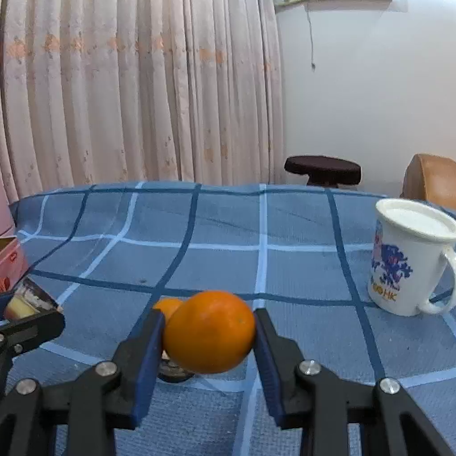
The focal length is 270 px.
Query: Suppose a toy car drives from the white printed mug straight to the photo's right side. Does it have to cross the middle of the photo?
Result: no
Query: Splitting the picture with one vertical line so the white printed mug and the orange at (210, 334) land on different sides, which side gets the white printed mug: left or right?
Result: right
